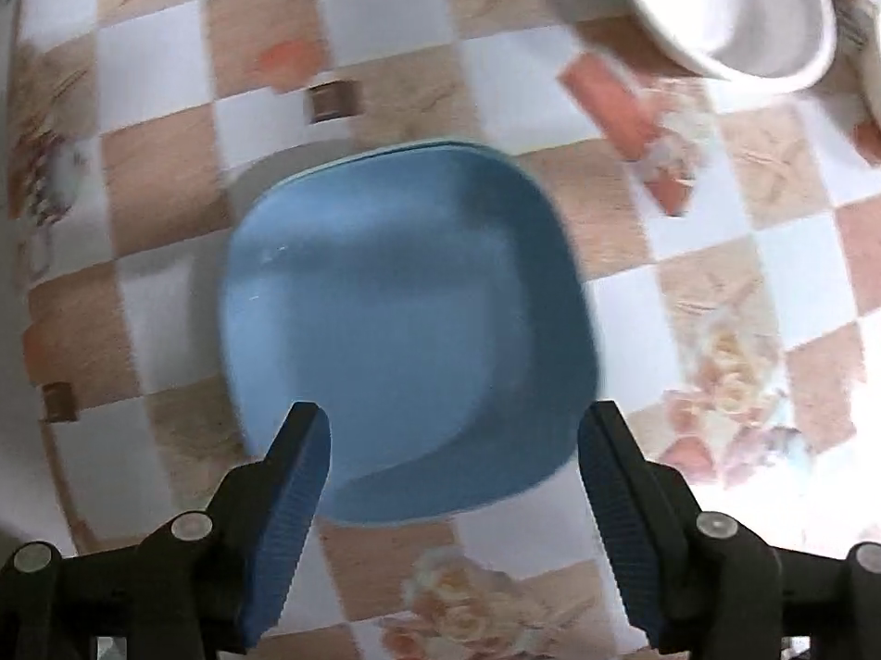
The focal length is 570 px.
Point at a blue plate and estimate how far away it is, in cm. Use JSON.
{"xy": [407, 290], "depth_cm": 24.2}
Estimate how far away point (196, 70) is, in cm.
25.5
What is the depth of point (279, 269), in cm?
23.1
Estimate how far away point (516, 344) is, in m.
0.240
